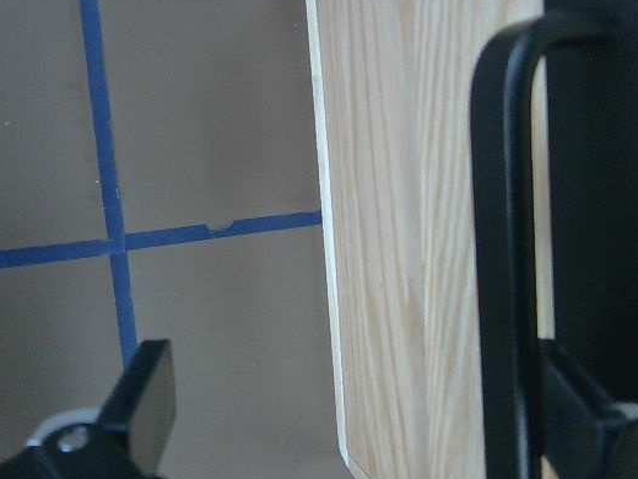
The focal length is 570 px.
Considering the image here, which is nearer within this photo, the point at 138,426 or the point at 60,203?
the point at 138,426

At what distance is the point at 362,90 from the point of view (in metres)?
0.301

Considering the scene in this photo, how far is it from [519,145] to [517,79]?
14mm

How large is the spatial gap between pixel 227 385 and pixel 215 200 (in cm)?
12.1

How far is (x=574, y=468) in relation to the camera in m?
0.117

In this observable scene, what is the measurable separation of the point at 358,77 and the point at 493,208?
0.617ft

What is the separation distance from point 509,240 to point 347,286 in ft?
0.755

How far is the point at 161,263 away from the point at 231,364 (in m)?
0.082

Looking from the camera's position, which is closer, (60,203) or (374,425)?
(60,203)

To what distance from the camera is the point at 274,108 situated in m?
0.353

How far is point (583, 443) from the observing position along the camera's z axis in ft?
0.372

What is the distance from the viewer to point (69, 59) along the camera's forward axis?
0.304 meters

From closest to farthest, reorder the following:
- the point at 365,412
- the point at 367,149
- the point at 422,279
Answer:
1. the point at 422,279
2. the point at 367,149
3. the point at 365,412

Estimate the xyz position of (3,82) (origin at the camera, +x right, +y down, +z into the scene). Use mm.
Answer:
(-166, -82, 294)

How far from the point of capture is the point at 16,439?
1.085 ft

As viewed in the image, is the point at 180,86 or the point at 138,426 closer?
the point at 138,426

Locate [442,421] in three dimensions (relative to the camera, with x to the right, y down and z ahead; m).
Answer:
(0.055, 0.082, 0.262)

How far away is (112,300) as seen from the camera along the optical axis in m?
0.337

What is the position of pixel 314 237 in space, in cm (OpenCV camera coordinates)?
(-0.3, -0.1, 38.1)

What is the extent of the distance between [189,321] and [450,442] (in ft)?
0.573

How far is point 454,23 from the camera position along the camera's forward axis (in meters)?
0.210

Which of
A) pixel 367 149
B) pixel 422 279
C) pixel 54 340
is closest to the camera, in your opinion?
pixel 422 279

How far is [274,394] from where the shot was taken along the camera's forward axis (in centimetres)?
39.0
